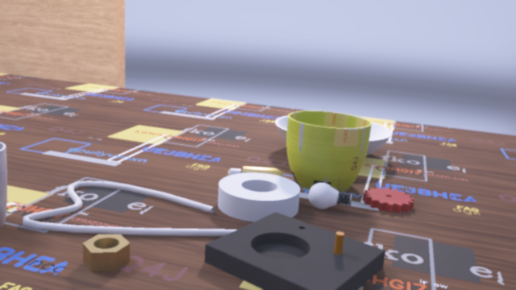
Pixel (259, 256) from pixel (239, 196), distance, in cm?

9.3

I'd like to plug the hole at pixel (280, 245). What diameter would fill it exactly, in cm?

4.0

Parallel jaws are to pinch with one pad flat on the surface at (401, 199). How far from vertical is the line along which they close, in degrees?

0

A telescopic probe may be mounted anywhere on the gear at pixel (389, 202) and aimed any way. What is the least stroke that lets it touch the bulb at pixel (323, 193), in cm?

2.3

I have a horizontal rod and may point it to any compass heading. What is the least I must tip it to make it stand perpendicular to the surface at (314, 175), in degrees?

18

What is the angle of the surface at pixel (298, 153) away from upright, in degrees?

8

